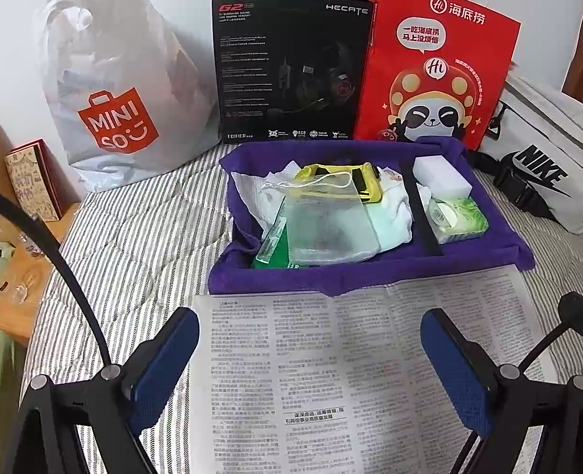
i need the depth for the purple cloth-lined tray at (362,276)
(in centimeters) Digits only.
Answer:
26.2
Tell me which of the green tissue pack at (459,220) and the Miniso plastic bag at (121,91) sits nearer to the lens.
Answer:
Miniso plastic bag
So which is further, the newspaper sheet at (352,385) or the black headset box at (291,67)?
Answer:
black headset box
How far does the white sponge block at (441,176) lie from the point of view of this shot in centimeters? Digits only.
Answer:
34.4
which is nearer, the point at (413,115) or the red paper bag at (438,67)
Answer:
red paper bag at (438,67)
